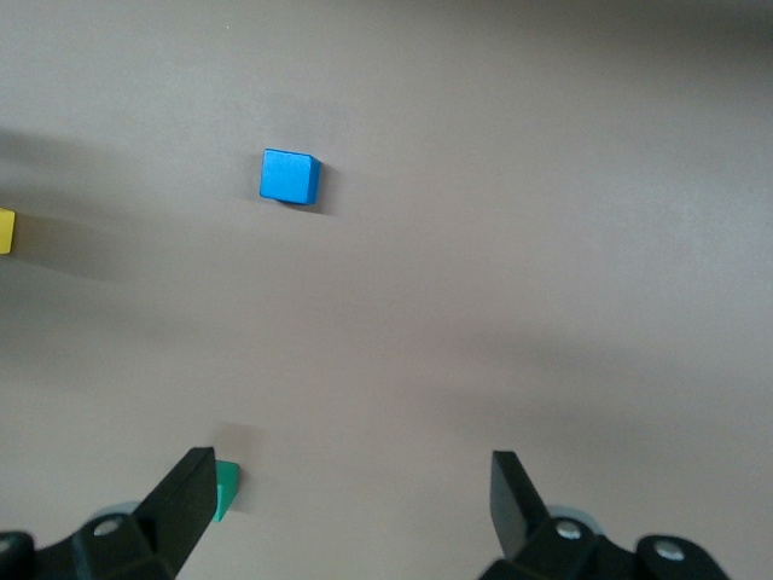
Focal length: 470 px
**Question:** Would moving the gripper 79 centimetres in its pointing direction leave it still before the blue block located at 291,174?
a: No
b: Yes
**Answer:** a

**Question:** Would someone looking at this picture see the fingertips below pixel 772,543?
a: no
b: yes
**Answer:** a

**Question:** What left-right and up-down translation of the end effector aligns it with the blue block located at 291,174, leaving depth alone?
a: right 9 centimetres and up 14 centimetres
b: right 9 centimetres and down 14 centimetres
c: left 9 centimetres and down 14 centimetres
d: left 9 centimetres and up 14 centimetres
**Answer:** d

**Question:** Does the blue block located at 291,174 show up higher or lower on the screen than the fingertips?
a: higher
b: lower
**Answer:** a

